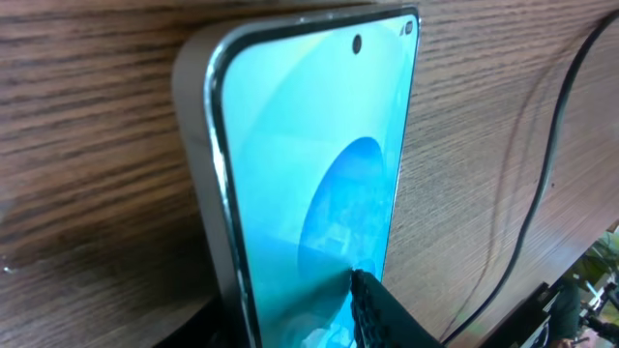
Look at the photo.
For a straight-on approach to the phone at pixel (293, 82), shift the end effector 0.2 cm to the left and 6.1 cm up.
